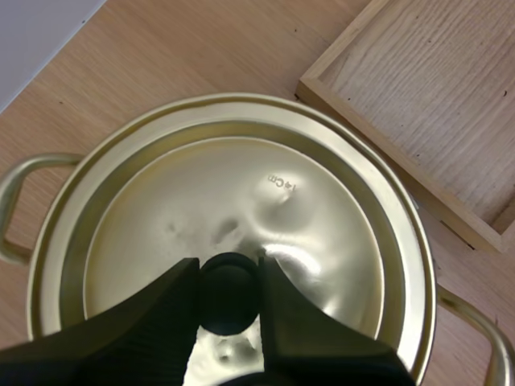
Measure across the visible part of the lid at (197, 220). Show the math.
Actual span: about 15.9 cm
Edge pixels: (53, 205), (426, 246)
Span in pixels = sqrt((426 - 53)^2 + (246 - 205)^2) = 375 px
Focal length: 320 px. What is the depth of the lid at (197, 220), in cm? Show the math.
Depth = focal length * actual span / span in pixels = 320 * 15.9 / 375 = 13.6 cm
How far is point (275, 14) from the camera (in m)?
0.221
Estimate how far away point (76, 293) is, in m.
0.135
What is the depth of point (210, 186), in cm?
14.2
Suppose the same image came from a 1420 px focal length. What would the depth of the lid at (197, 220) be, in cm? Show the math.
Depth = focal length * actual span / span in pixels = 1420 * 15.9 / 375 = 60.2 cm
